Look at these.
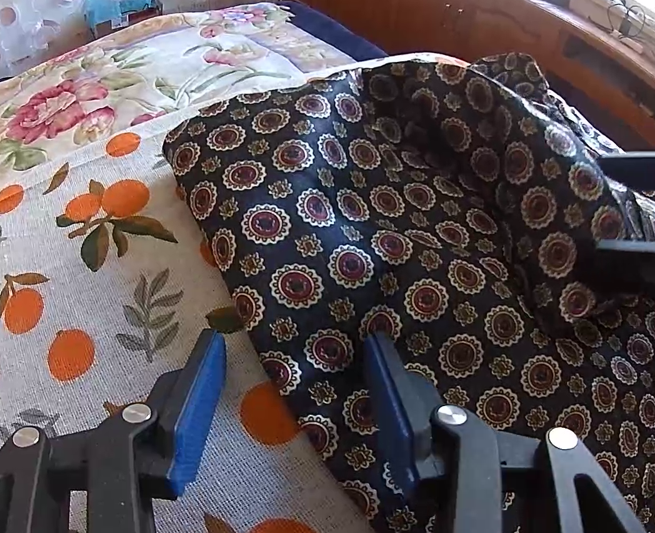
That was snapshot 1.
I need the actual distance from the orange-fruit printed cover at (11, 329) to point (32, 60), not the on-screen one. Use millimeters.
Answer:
A string stretched from the orange-fruit printed cover at (11, 329) to point (32, 60) would measure 1772 mm.
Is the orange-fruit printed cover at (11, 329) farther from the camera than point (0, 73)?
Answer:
No
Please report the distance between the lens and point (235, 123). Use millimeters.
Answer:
In camera coordinates, point (235, 123) has a depth of 143 mm.
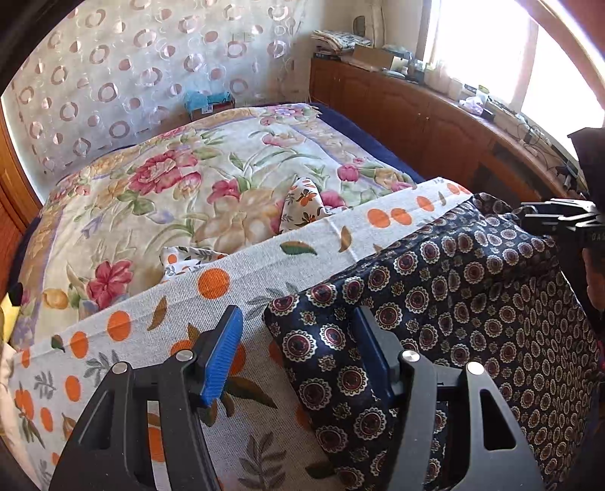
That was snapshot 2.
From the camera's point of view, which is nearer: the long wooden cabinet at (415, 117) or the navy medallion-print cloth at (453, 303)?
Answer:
Of the long wooden cabinet at (415, 117) and the navy medallion-print cloth at (453, 303), the lower depth value goes to the navy medallion-print cloth.
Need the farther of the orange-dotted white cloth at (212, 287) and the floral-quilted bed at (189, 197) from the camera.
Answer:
Out of the orange-dotted white cloth at (212, 287) and the floral-quilted bed at (189, 197), the one further from the camera is the floral-quilted bed.
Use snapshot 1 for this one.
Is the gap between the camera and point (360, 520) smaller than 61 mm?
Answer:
No
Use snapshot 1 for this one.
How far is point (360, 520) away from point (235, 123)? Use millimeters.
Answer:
Point (360, 520) and point (235, 123) are 149 mm apart.
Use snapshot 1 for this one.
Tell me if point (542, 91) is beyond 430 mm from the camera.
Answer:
No
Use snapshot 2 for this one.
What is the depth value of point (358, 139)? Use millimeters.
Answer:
The scene depth at point (358, 139) is 821 mm.
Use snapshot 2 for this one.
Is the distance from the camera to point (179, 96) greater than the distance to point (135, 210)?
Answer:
Yes
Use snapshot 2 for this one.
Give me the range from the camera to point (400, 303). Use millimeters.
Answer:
By my estimate, point (400, 303) is 115 mm from the camera.
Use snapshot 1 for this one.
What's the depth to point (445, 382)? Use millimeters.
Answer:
Point (445, 382) has a depth from the camera of 115 mm.
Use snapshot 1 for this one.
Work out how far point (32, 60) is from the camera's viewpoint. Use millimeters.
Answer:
The estimated depth of point (32, 60) from the camera is 1116 mm.
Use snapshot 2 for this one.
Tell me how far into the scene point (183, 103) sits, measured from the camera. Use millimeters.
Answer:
The z-distance from the camera to point (183, 103) is 1226 mm.
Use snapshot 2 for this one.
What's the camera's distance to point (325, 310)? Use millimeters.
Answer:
By my estimate, point (325, 310) is 106 mm from the camera.
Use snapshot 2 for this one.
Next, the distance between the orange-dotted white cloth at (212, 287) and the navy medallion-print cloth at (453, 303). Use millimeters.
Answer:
The direct distance between the orange-dotted white cloth at (212, 287) and the navy medallion-print cloth at (453, 303) works out to 150 mm.
